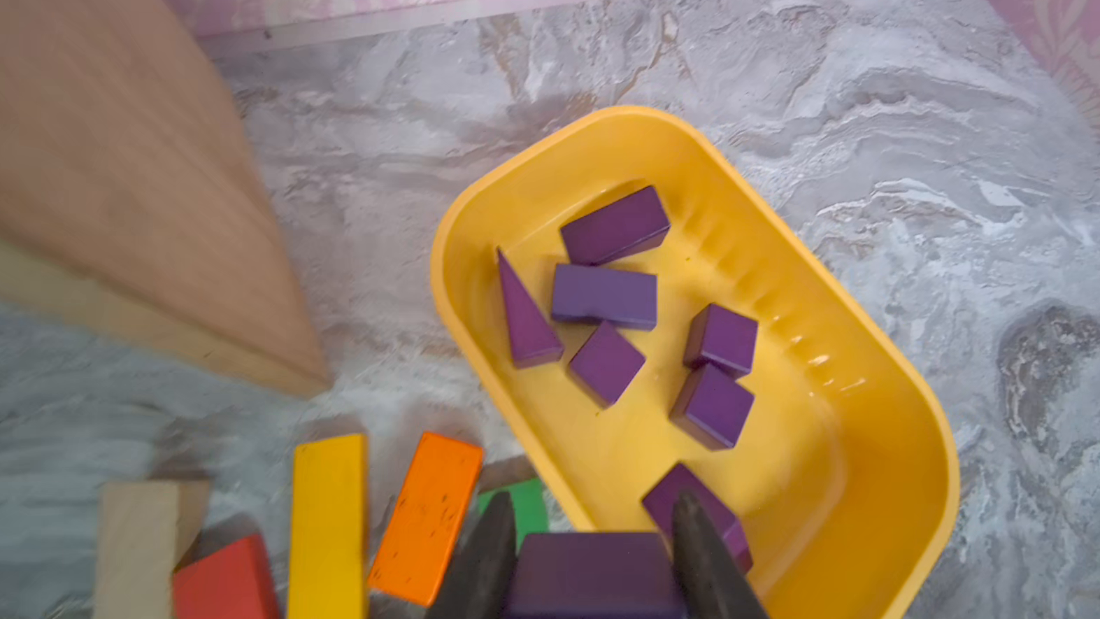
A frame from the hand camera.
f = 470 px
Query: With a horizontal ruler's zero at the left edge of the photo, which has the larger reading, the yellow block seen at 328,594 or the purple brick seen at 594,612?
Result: the purple brick
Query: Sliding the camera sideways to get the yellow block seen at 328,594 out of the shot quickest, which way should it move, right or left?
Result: right
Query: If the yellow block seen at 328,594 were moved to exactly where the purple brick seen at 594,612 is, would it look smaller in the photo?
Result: no
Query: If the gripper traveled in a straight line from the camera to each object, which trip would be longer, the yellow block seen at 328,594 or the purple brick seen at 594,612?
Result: the yellow block
